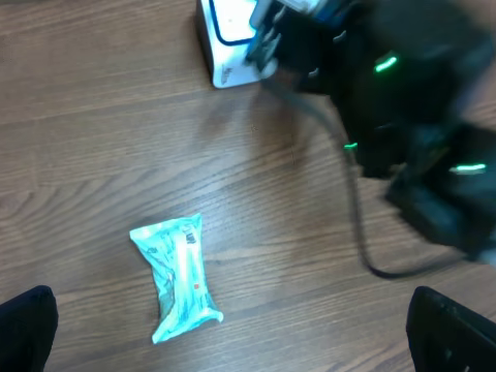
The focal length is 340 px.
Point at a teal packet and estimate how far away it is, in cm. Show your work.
Location: (168, 241)
Opposite edges: (164, 222), (188, 330)
Size in pixels = sqrt((188 - 164)^2 + (330 - 222)^2) = 111 px
Actual size: about 12.2 cm
Distance = focal length * actual size / size in pixels = 340 * 12.2 / 111 = 37.4 cm
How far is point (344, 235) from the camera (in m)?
0.441
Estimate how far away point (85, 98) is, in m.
0.427
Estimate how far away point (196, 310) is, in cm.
36.1
